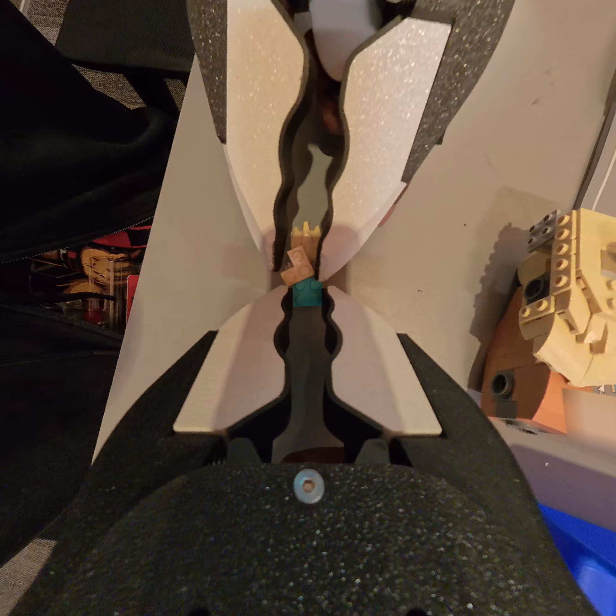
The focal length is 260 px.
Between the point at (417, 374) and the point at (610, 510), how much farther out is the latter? 61 millimeters
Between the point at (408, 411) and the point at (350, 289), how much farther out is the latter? 93 millimeters
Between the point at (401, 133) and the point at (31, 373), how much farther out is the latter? 78 millimeters
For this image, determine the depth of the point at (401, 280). 158 millimeters
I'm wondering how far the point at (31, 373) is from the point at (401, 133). 244 millimeters
